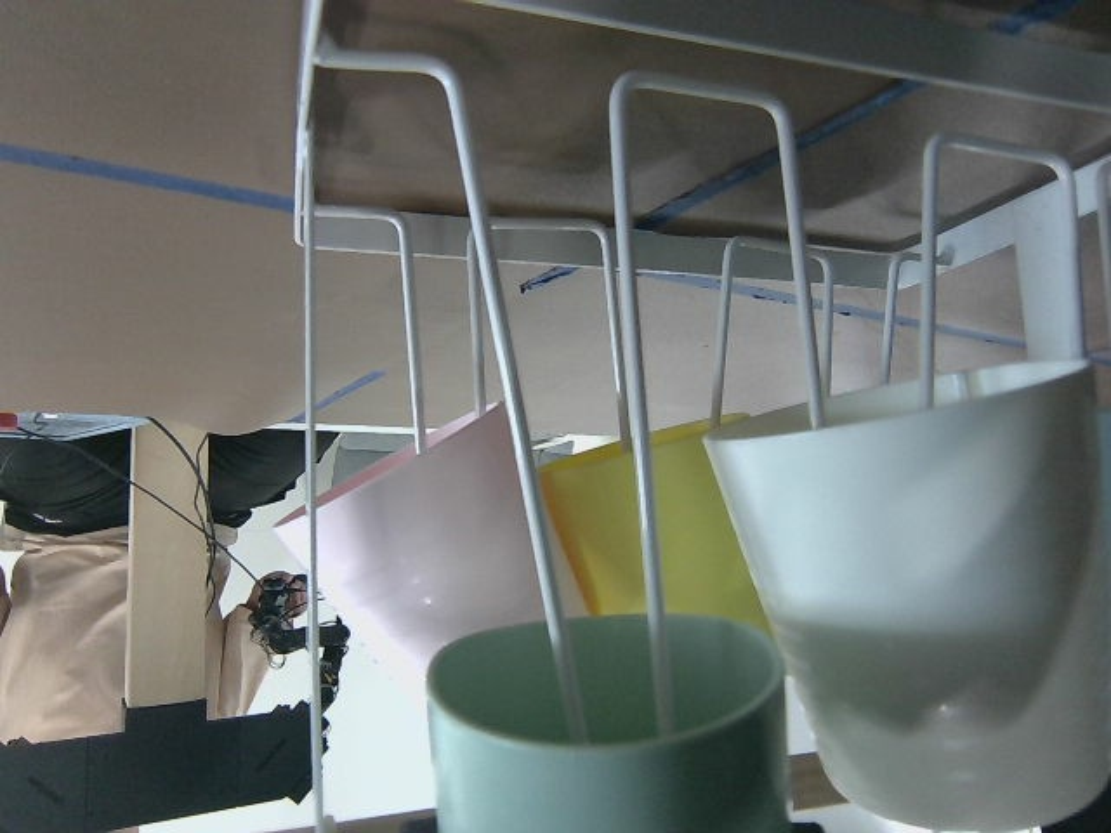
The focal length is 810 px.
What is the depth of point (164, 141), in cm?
20.8
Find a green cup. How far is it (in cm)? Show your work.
Location: (511, 773)
Opposite edges: (431, 723), (783, 723)
Size in pixels = 783 − 431 = 352 px
Physical size ≈ 5.8 cm
Distance from the camera = focal length × physical size / size in pixels = 810 × 5.8 / 352 = 13.3 cm
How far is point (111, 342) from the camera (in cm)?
38.7
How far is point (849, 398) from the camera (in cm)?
21.2
